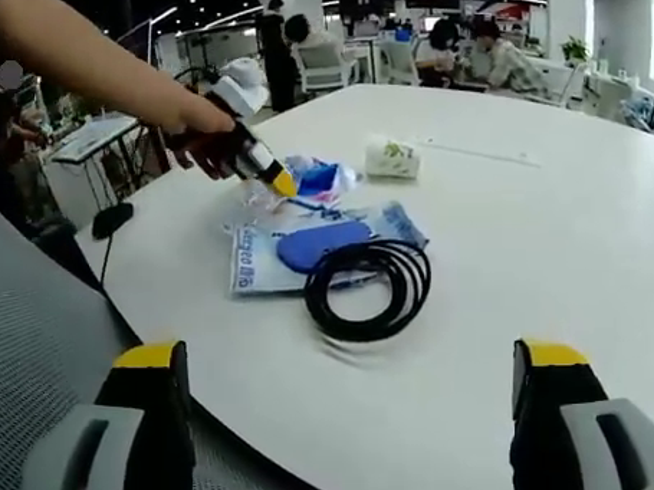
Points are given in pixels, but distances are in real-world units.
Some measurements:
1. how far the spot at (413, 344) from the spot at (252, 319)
154 millimeters
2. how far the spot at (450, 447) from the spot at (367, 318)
140 millimeters
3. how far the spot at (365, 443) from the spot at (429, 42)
2770 millimeters
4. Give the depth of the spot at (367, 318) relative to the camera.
272 millimeters
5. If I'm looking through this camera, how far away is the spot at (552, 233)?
313 millimeters
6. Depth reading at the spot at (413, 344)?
244 millimeters
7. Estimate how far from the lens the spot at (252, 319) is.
289 millimeters
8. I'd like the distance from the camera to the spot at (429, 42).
2058 millimeters
